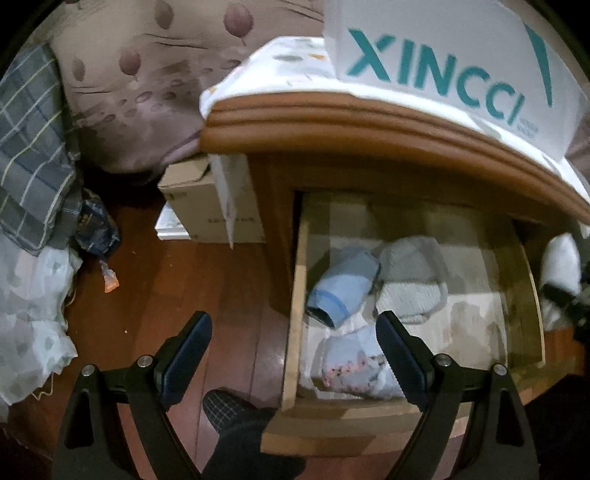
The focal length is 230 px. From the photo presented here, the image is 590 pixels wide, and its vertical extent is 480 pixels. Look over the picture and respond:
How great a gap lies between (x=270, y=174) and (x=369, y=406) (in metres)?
0.217

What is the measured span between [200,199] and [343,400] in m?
0.470

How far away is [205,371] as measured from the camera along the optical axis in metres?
0.456

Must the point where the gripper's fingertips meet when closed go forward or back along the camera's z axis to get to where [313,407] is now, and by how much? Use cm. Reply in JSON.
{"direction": "forward", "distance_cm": 3.2}

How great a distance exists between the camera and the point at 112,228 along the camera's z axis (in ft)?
2.023

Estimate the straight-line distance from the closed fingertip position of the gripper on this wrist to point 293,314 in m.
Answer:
0.073

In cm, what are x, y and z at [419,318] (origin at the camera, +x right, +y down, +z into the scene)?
(16.3, 8.7, 25.4)

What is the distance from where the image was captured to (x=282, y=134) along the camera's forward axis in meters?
0.113

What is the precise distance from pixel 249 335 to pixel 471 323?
0.453m

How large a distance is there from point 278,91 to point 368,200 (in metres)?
0.269

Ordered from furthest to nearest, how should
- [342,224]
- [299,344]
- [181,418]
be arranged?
[181,418] > [342,224] > [299,344]

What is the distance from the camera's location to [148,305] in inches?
21.23

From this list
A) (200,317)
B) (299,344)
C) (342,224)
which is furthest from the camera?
(342,224)

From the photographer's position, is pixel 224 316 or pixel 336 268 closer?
pixel 336 268

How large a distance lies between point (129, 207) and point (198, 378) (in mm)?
728

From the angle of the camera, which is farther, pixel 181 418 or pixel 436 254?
pixel 181 418

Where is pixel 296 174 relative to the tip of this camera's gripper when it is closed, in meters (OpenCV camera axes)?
(0.002, -0.095, 0.043)

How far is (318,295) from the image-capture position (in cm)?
23.4

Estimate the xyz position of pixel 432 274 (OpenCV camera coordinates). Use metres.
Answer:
(0.172, 0.029, 0.244)

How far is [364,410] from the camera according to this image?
154 millimetres

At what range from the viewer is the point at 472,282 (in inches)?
10.65

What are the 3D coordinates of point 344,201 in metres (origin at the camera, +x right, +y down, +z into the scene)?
(0.080, -0.079, 0.348)

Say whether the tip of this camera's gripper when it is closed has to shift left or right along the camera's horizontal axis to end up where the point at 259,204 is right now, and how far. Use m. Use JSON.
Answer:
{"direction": "left", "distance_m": 0.032}

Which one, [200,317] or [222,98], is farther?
[222,98]

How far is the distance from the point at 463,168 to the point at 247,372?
1.720 feet

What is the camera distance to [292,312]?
201 millimetres

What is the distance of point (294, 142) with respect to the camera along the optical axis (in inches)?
4.57
